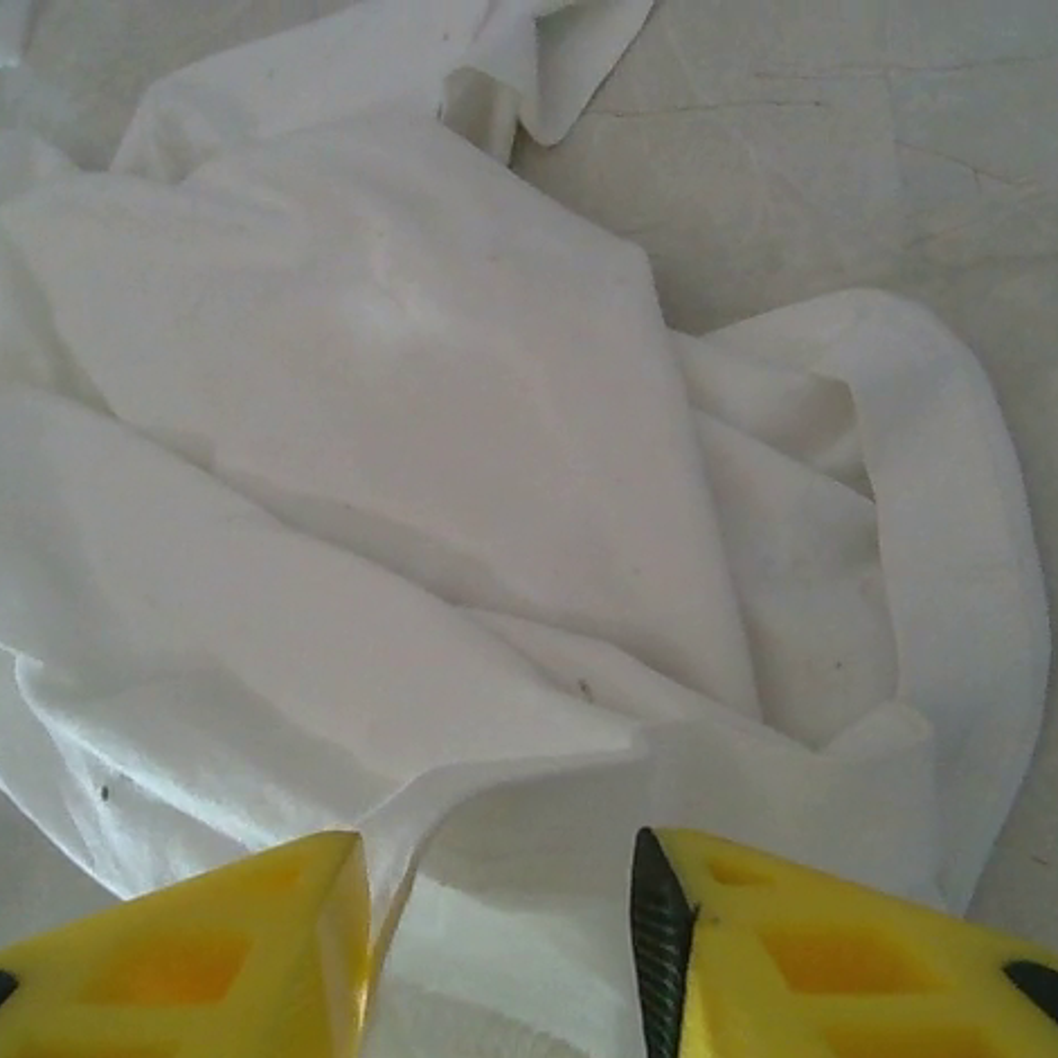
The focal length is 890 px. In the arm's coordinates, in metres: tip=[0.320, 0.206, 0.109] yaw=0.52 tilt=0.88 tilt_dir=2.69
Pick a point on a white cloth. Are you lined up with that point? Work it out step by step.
White cloth: at (269, 482)
Spot straight below the gripper: (727, 828)
Offset right in the image ≈ -0.119 m
Offset up in the image ≈ 0.082 m
Image right, in the arm's axes = (cos(yaw), sin(yaw)) = (cos(0.52), sin(0.52)) = (0.868, 0.497)
Image up, in the arm's axes = (-sin(yaw), cos(yaw)) = (-0.497, 0.868)
Move = offset right × image right + offset up × image up = -0.119 × (0.868, 0.497) + 0.082 × (-0.497, 0.868) = (-0.144, 0.012) m
Goal = tip + move = (0.320, 0.206) + (-0.144, 0.012) = (0.176, 0.218) m
Length of the move = √((-0.144)² + 0.012²) = 0.144 m
Lined up (within 0.02 m)? 0.144 ≥ 0.02, so no
